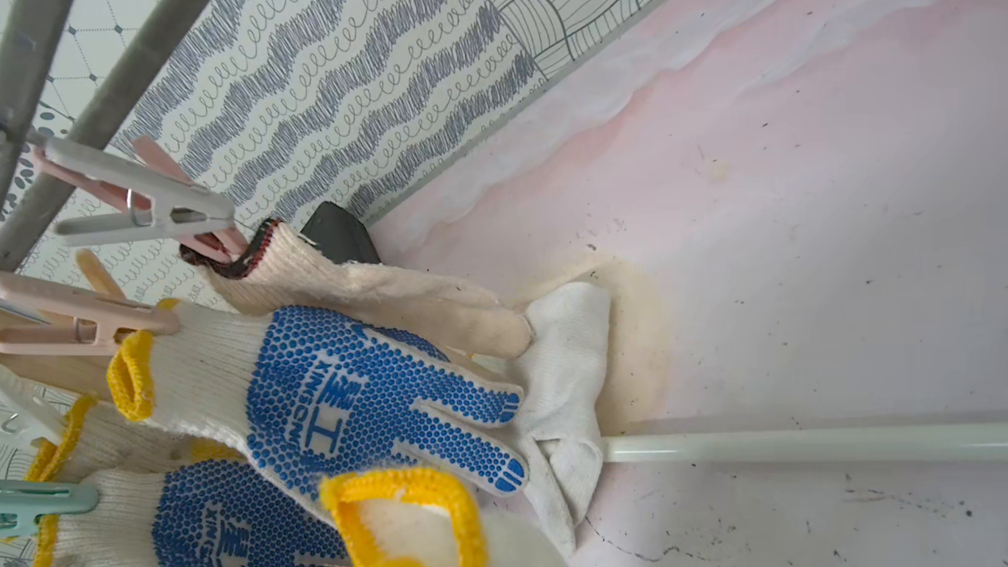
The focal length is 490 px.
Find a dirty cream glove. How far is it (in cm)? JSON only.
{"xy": [279, 273], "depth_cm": 22.2}
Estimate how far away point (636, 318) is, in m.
0.314
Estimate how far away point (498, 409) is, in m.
0.273
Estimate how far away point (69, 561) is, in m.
0.192
